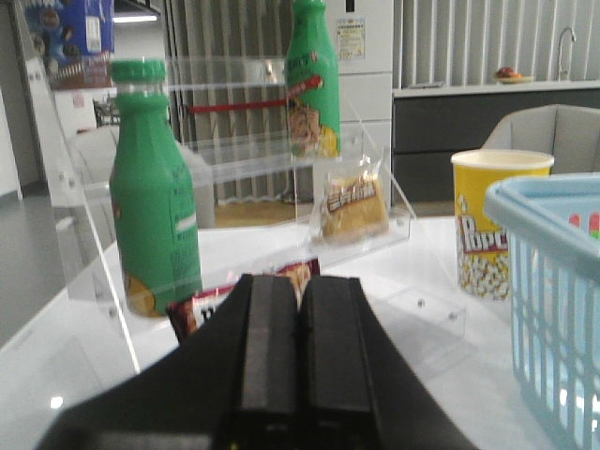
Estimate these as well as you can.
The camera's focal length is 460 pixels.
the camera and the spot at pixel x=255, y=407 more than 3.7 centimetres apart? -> yes
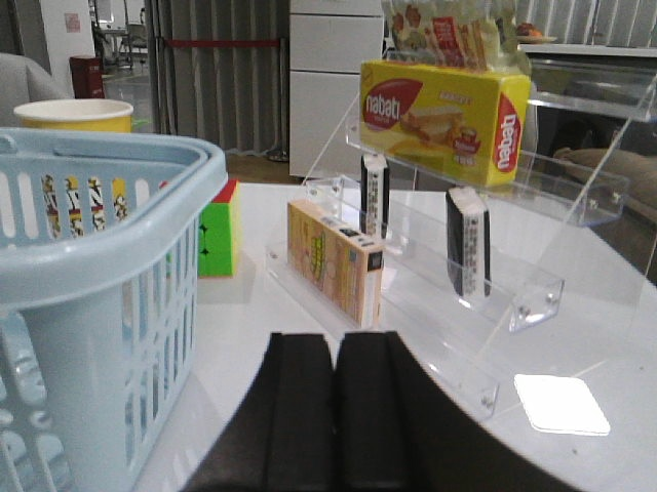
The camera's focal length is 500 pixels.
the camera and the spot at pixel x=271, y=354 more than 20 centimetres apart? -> no
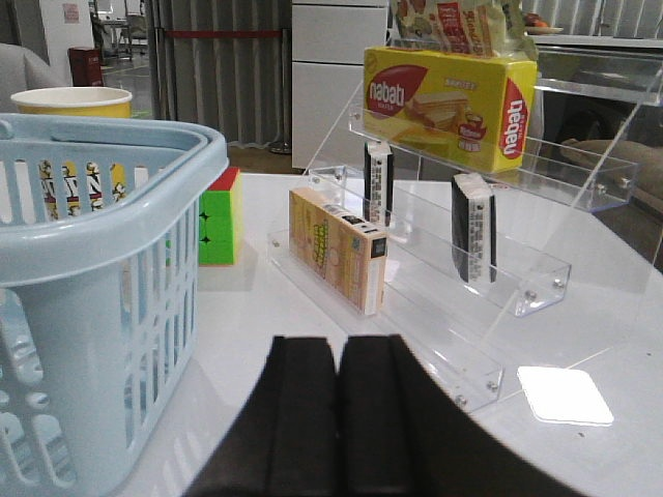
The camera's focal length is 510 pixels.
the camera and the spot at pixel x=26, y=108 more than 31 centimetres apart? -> yes
